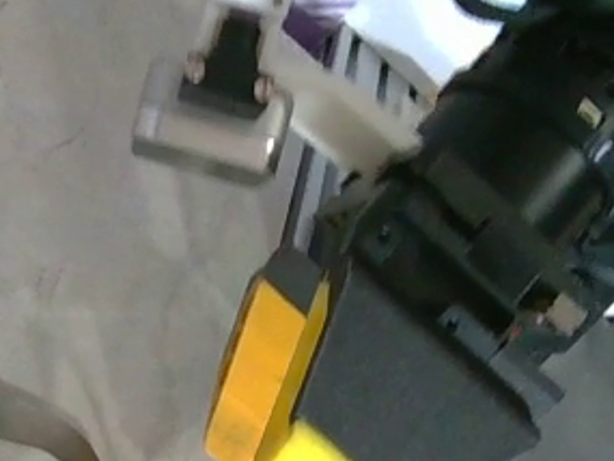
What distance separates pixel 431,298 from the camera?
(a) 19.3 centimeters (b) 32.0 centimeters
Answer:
(a)
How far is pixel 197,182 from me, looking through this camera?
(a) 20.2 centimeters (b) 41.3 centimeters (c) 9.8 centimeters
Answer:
(b)
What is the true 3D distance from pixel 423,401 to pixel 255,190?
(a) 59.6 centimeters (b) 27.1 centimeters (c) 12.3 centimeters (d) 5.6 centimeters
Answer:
(b)
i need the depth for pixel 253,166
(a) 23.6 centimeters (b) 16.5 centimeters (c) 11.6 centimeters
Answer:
(a)
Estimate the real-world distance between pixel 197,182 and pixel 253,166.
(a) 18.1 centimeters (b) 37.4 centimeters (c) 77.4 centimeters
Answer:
(a)
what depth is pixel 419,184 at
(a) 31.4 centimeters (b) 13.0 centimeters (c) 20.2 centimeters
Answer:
(c)
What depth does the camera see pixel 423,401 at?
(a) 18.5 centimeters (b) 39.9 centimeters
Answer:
(a)
